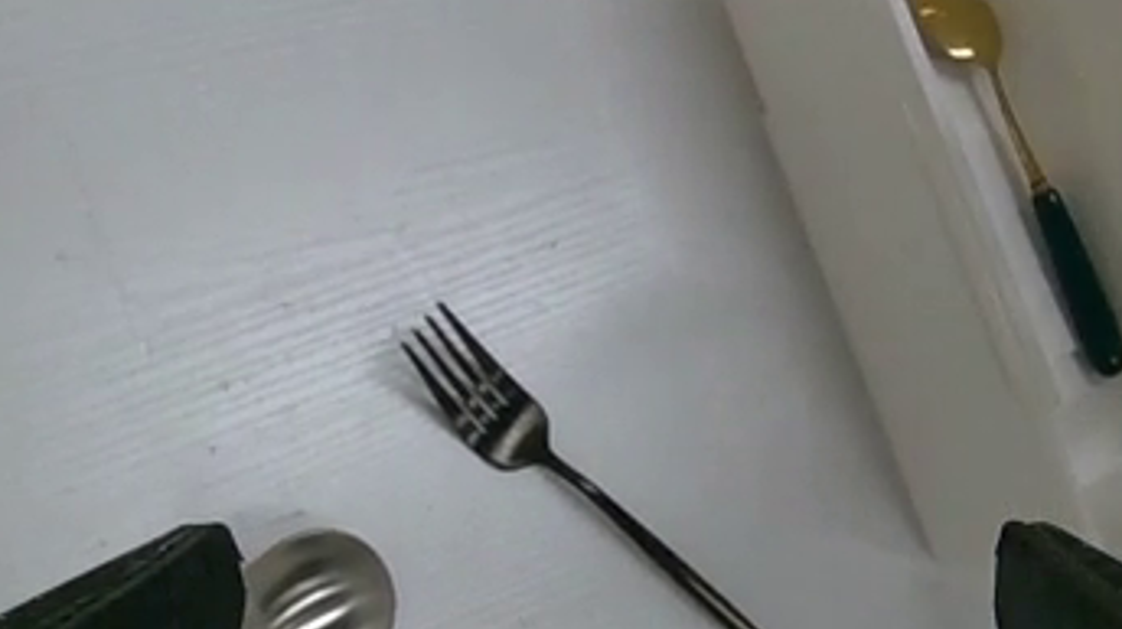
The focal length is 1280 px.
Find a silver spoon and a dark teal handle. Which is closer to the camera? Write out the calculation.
Silver spoon: at (318, 624), depth ~ 36.3 cm
Dark teal handle: at (1081, 288), depth ~ 52.5 cm
Compare the depths: 36.3 < 52.5
Answer: silver spoon
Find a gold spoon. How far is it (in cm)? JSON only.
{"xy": [957, 21], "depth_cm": 52.0}
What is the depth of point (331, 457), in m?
0.39
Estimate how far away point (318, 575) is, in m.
0.36
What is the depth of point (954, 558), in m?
0.48
